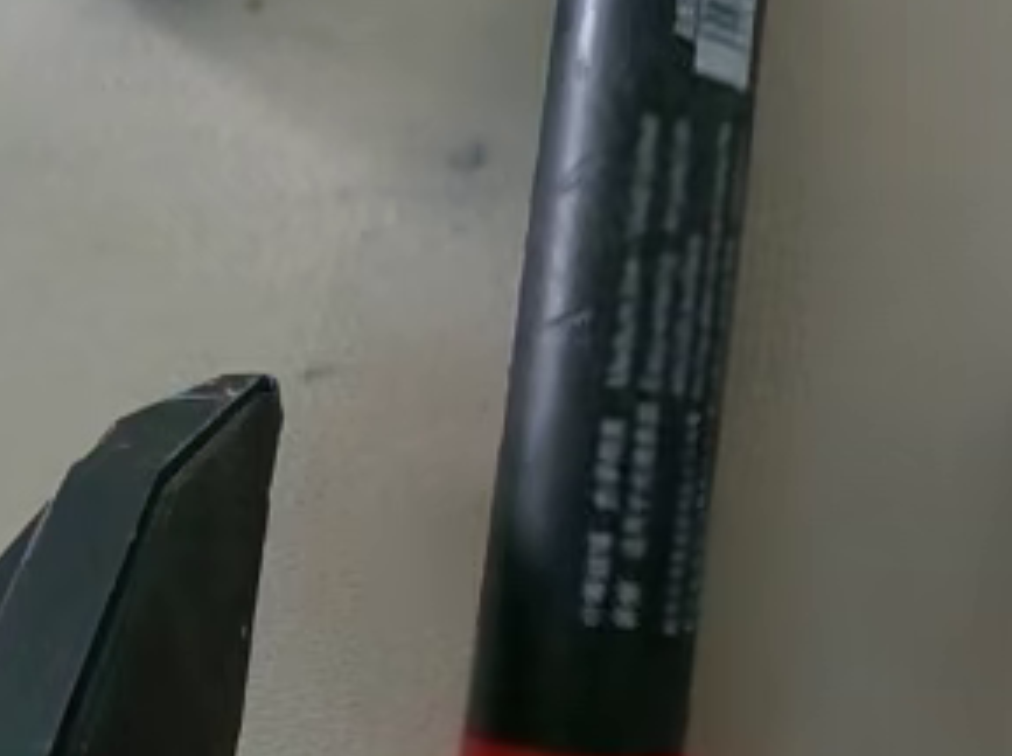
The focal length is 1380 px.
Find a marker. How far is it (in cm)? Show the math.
Location: (642, 211)
Endpoints: (515, 310), (730, 337)
Apparent size = √((730 - 515)² + (337 - 310)²) = 217 px
Physical size ≈ 1.7 cm
Distance from the camera = focal length × physical size / apparent size = 1380 × 1.7 / 217 = 10.8 cm
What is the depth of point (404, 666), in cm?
11.6
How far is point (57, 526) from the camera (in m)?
0.087
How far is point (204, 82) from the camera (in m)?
0.120
